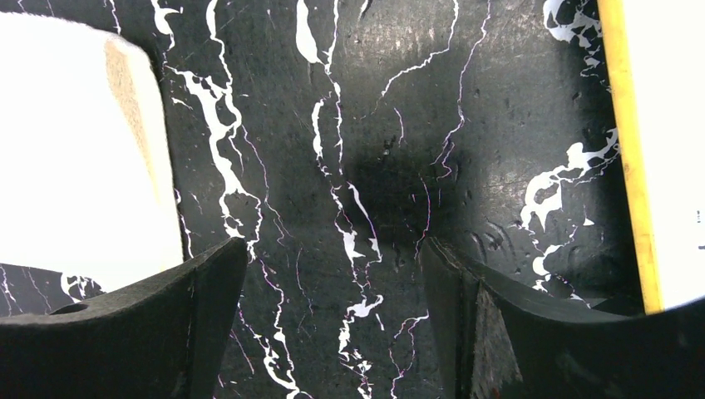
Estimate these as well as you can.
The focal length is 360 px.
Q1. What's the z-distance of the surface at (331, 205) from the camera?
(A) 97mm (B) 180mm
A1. B

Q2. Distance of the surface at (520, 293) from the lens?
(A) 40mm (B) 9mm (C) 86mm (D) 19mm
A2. C

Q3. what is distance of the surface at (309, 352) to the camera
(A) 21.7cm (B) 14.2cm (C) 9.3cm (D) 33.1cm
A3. A

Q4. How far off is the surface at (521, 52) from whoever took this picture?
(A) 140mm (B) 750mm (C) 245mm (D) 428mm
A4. A

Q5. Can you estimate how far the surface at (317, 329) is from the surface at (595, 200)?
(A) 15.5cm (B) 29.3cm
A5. A

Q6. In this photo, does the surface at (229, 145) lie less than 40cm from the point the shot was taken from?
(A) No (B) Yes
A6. B

